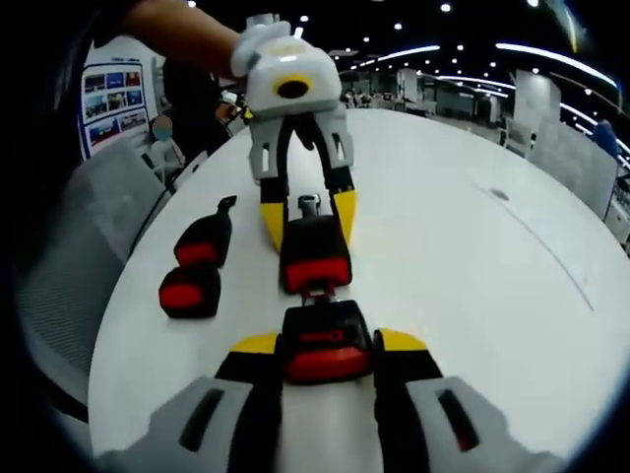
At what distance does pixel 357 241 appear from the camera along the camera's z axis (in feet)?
0.65

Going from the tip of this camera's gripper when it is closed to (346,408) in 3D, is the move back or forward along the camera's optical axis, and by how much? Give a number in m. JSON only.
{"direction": "back", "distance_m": 0.036}

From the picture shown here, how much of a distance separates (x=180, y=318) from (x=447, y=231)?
27.6 centimetres

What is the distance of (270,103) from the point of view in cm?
12.4

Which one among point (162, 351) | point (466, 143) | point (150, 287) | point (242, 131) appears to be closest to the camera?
point (162, 351)

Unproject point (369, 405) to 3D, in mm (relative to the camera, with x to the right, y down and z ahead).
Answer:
(28, 93, 89)

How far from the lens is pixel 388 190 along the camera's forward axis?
275 mm

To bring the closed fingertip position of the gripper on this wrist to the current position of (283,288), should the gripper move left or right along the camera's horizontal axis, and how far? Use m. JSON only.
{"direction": "left", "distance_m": 0.034}

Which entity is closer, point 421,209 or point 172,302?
point 172,302

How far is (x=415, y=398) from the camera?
4.7cm

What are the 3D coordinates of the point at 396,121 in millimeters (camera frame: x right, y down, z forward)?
(342, -548, 793)

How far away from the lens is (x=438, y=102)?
3845mm

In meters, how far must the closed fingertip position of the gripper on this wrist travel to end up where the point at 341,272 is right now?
0.04

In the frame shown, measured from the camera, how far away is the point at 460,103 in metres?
3.55

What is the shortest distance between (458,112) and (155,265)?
615.0cm

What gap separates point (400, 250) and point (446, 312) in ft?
0.24

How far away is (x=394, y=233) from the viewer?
203mm

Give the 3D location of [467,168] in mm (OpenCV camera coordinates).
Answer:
(316, -160, 350)

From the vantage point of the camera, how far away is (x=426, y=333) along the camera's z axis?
0.393 feet

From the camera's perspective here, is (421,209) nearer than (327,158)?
No

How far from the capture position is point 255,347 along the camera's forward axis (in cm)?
8.4

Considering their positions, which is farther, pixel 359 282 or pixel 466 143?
pixel 466 143

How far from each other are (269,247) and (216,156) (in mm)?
531

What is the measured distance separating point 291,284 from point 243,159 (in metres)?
0.44

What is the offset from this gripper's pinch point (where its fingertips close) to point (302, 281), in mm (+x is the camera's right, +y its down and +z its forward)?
(-17, -34, 17)

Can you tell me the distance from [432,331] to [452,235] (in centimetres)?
12.0

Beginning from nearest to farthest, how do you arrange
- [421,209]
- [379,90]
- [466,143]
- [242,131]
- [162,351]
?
[162,351] → [421,209] → [466,143] → [242,131] → [379,90]
